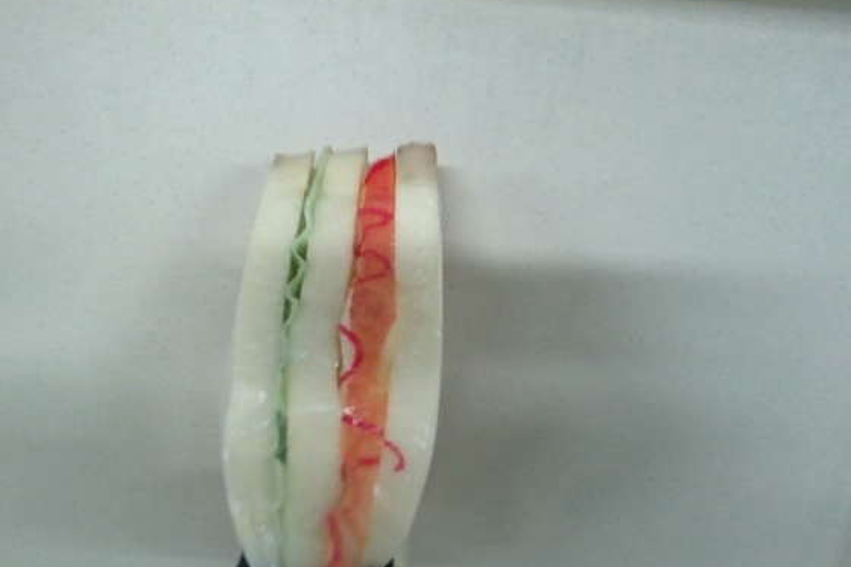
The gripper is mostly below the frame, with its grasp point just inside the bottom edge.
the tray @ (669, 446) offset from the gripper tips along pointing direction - 2in
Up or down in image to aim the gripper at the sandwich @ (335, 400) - up
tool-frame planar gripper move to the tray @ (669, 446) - 5in to the right / 1in up
